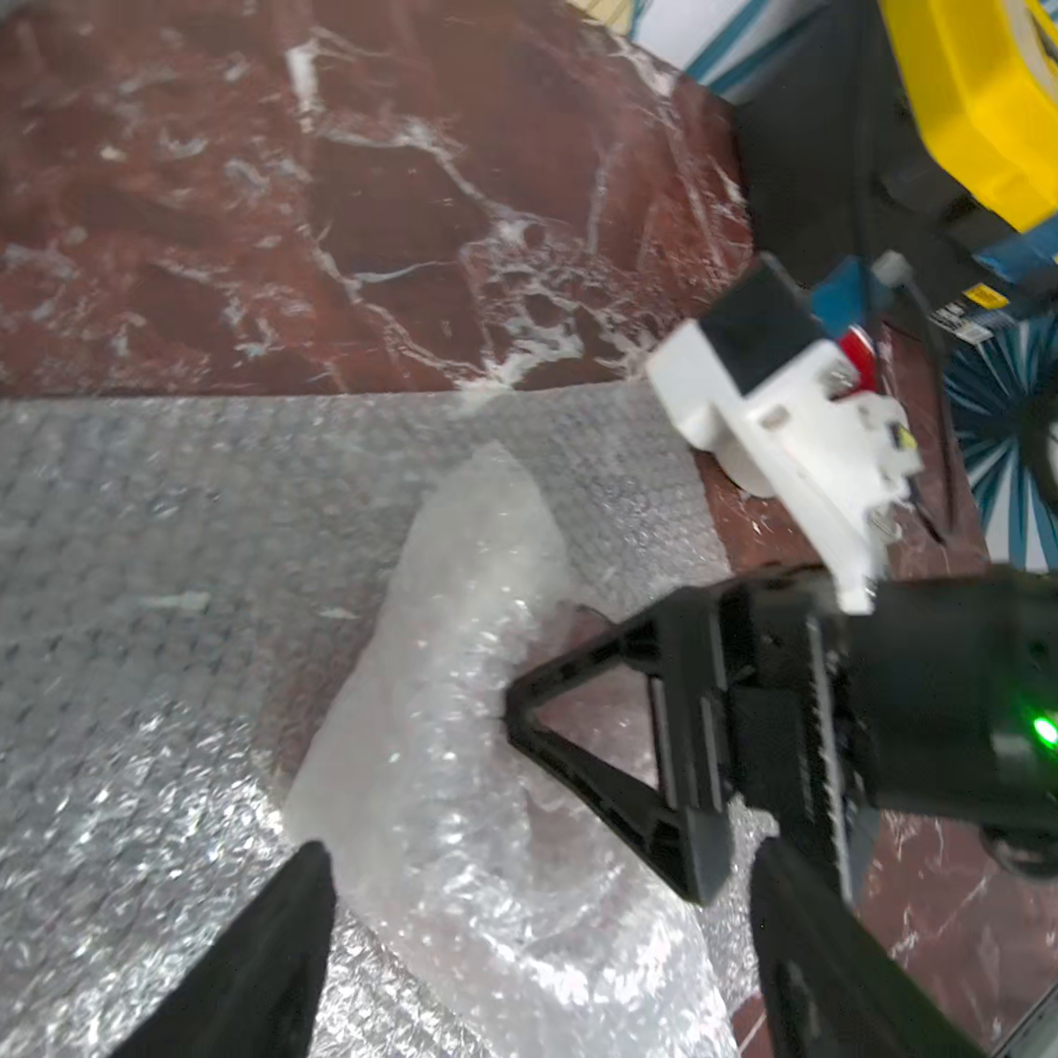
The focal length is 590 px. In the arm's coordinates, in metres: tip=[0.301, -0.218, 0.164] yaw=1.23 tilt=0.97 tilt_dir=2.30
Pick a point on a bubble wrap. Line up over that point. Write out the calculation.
Bubble wrap: at (33, 614)
Spot straight below the gripper: (393, 824)
Gap right in the image ≈ -0.087 m
Gap up in the image ≈ 0.053 m
Image right, in the arm's axes = (cos(yaw), sin(yaw)) = (cos(1.23), sin(1.23)) = (0.334, 0.942)
Image up, in the arm's axes = (-sin(yaw), cos(yaw)) = (-0.942, 0.334)
Move = gap right · image right + gap up · image up = -0.087 · (0.334, 0.942) + 0.053 · (-0.942, 0.334) = (-0.079, -0.064) m
New position = tip + move = (0.301, -0.218) + (-0.079, -0.064) = (0.222, -0.282) m
Length of the move = √((-0.079)² + (-0.064)²) = 0.102 m
Lined up to begin with (within 0.02 m)? 0.102 ≥ 0.02, so no
